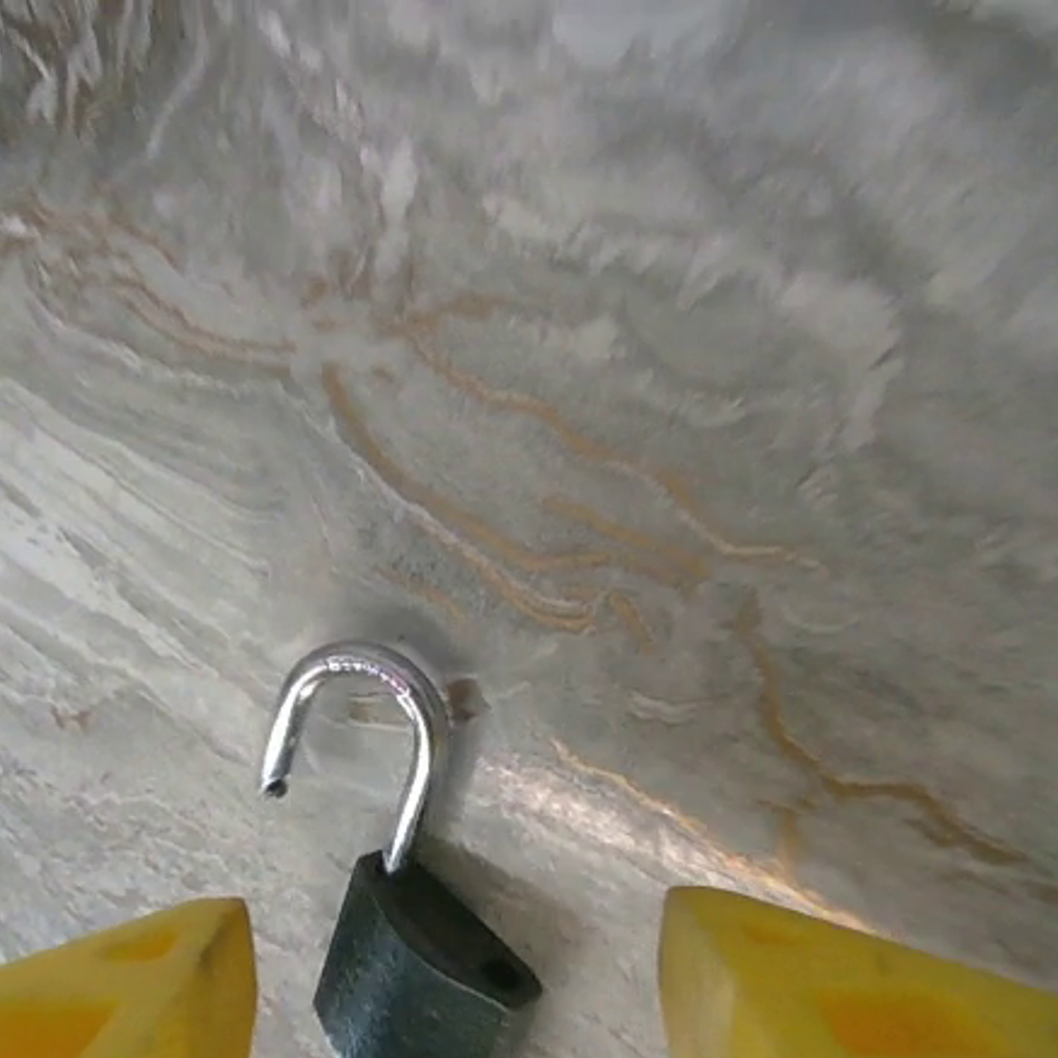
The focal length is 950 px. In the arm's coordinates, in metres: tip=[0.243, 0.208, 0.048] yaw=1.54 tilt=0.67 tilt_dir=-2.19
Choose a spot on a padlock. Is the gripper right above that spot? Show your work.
Padlock: at (422, 974)
Where the gripper would land: (602, 835)
Offset right in the picture ≈ -0.020 m
Offset up in the picture ≈ -0.019 m
Picture right, in the arm's axes = (cos(yaw), sin(yaw)) = (cos(1.54), sin(1.54)) = (0.031, 1.000)
Picture up, in the arm's axes = (-sin(yaw), cos(yaw)) = (-1.000, 0.031)
Move = offset right · picture right + offset up · picture up = -0.020 · (0.031, 1.000) + (-0.019) · (-1.000, 0.031) = (0.018, -0.021) m
Target = tip + move = (0.243, 0.208) + (0.018, -0.021) = (0.261, 0.187) m
Distance to move = √(0.018² + (-0.021)²) = 0.028 m
Lined up (within 0.02 m)? 0.028 ≥ 0.02, so no
